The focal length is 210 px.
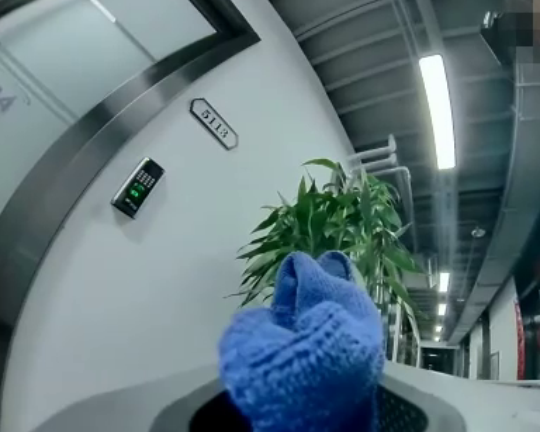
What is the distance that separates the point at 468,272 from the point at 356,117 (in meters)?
3.923

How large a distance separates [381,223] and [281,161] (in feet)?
2.525

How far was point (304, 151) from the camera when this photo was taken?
1.454 meters

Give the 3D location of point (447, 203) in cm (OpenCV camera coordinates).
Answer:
(240.5, -26.6, 233.3)

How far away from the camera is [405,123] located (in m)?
1.930

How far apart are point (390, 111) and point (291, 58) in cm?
111.8

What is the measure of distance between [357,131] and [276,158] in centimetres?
154.6

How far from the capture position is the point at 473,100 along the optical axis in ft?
4.626

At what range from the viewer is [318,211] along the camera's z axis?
64.0 centimetres

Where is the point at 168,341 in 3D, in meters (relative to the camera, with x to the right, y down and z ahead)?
(-0.340, 0.385, 0.584)

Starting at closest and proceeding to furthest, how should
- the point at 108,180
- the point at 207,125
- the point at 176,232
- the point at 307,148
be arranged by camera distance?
the point at 108,180 < the point at 176,232 < the point at 207,125 < the point at 307,148

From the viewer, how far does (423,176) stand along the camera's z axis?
225.8 cm

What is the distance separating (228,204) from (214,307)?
1.360 feet

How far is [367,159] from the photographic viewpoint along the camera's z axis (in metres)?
2.095

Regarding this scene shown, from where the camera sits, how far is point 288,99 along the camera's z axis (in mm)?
1424

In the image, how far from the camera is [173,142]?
2.477ft

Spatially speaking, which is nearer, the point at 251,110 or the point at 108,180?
the point at 108,180

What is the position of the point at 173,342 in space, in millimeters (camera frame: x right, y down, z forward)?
(-327, 396, 594)

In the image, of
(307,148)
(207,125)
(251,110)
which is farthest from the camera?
(307,148)

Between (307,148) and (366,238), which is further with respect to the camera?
(307,148)

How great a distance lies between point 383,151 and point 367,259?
5.798 feet

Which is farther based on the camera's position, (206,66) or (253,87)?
(253,87)

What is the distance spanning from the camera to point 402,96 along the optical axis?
5.746 feet
